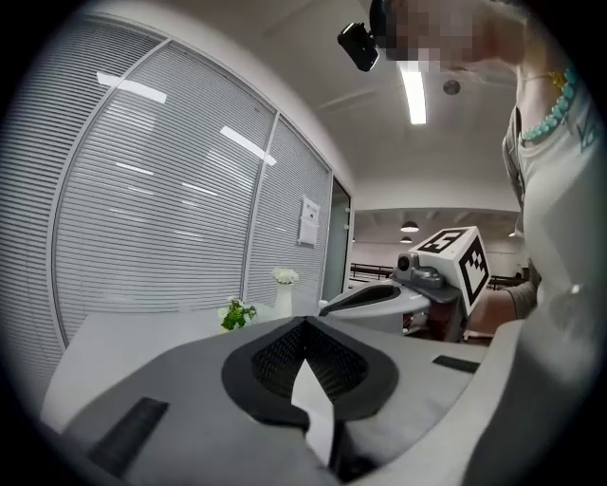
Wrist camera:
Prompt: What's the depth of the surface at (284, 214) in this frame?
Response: 1.261m

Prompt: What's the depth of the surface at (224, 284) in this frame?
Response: 0.834m

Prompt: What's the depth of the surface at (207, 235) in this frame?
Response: 0.744m

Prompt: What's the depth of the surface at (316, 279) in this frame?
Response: 1.739m

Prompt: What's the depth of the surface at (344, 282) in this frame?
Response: 2.590m

